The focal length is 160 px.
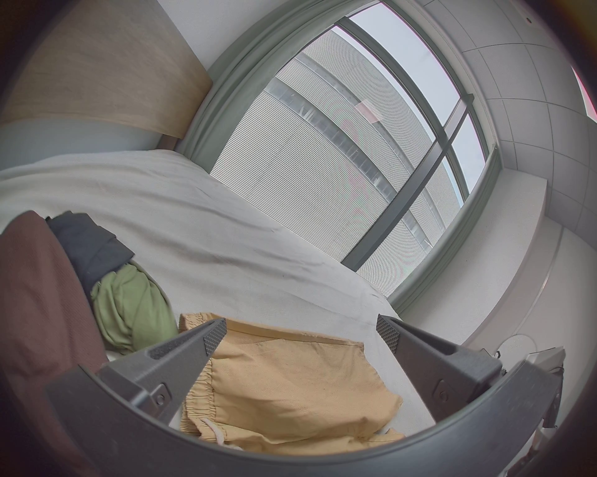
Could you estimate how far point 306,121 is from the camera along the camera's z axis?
95.8 cm

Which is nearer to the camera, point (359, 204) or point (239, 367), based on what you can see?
point (239, 367)

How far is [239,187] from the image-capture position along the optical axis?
1.042 meters

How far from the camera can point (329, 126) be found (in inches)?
39.21

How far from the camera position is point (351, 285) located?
3.093 ft

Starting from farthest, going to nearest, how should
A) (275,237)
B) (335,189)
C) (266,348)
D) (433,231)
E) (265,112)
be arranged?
(433,231), (335,189), (265,112), (275,237), (266,348)

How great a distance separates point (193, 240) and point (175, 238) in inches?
1.79

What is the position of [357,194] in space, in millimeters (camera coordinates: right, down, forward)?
(484, -363, 1253)

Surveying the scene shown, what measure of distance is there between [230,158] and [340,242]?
1090 millimetres

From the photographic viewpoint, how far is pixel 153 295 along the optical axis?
0.154 metres

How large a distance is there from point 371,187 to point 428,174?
581 millimetres

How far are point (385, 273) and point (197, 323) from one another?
1.711m

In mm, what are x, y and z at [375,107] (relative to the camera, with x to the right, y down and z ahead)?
(612, -1038, 976)

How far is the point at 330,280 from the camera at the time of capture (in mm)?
761

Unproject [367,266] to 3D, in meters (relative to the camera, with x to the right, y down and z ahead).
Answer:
(0.646, 0.264, 1.436)

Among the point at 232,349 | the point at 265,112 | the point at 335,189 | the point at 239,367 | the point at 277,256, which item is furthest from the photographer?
the point at 335,189

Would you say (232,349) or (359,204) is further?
(359,204)

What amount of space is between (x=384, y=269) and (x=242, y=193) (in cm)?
146.7

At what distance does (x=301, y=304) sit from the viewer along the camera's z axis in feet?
1.420

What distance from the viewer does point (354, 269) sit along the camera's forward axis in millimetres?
1381

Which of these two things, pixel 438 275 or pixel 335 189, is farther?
pixel 438 275

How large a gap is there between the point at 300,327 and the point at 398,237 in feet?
4.630

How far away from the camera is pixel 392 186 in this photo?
4.221ft
